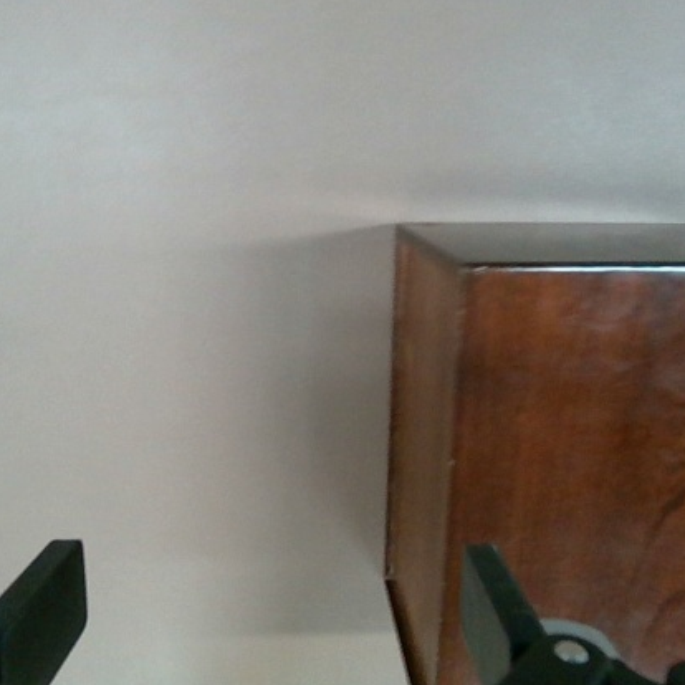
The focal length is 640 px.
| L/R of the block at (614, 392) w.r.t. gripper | Right. |
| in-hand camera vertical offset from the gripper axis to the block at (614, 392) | 0.5 inches up. |
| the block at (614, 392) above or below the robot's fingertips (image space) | Above. |
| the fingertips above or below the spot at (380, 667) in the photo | Above. |
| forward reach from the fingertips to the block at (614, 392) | 7.7 inches. |
